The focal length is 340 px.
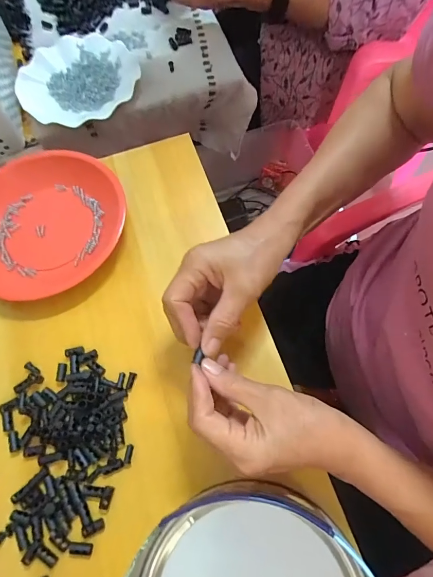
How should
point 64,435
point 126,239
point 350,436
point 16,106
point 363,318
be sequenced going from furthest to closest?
point 16,106
point 126,239
point 363,318
point 64,435
point 350,436

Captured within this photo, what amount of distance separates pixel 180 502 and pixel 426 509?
0.196 metres

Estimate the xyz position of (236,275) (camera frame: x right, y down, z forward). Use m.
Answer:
(0.016, -0.010, 0.278)

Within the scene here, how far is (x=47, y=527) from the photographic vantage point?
0.297 meters

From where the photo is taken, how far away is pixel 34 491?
0.307 m

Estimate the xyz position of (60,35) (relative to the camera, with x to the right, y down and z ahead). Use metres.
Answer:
(-0.271, -0.440, 0.595)

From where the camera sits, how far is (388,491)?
245 millimetres

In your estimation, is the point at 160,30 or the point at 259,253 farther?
the point at 160,30

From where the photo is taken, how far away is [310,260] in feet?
1.569

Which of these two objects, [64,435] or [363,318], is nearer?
[64,435]

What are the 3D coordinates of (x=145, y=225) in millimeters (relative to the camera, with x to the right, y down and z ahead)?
(-85, -76, 409)

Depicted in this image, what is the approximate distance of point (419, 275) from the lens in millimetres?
242

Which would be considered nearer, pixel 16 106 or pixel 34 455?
pixel 34 455

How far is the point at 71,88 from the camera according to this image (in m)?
0.536

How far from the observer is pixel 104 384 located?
33.9 centimetres

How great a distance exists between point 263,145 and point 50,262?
56.7cm

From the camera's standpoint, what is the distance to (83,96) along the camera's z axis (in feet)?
1.726

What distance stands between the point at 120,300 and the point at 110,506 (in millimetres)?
194

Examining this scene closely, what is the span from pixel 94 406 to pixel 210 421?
14.1 centimetres

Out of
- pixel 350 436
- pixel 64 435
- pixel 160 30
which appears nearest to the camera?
pixel 350 436

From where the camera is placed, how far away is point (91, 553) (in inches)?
11.34

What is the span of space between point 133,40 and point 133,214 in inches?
14.81

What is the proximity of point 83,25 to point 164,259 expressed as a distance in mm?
500
